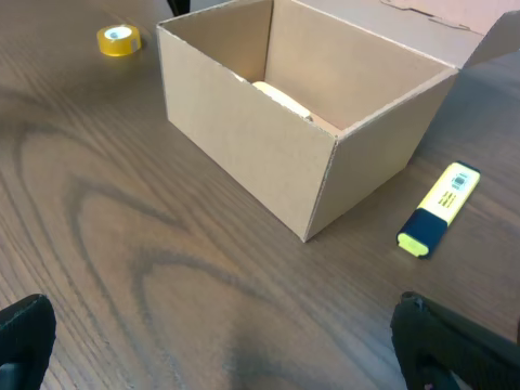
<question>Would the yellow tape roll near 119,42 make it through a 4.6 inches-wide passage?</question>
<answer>yes</answer>
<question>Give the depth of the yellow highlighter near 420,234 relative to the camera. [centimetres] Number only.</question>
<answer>25.3</answer>
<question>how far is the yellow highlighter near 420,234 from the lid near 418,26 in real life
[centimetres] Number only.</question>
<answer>19.7</answer>
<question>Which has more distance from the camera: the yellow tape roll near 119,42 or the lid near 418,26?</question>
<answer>yellow tape roll</answer>
